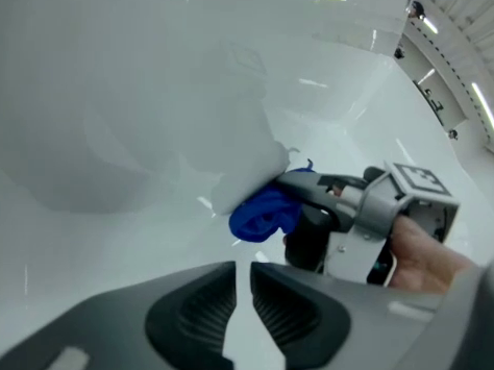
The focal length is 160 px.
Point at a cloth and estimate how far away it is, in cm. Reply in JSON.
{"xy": [264, 214], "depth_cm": 17.9}
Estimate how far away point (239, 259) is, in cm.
26.1
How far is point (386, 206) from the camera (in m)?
0.095
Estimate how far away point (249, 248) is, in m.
0.275
